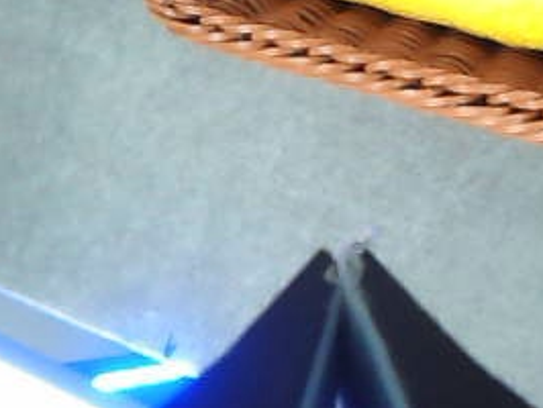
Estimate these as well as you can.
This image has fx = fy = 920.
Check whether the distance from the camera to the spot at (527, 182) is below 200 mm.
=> No.
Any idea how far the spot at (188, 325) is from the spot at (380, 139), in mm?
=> 111 mm.
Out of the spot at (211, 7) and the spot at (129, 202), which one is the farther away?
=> The spot at (129, 202).
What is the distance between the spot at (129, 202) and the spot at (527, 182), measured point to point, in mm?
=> 168 mm.
